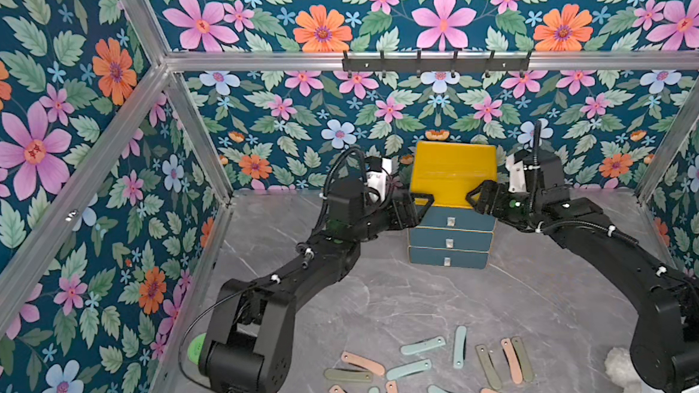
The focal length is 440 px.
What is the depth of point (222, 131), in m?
1.112
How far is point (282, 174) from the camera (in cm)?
121.2
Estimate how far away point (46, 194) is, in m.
0.679
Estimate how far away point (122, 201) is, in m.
0.854
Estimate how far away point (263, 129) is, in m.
1.097
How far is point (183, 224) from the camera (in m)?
1.075
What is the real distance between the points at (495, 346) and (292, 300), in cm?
54.9
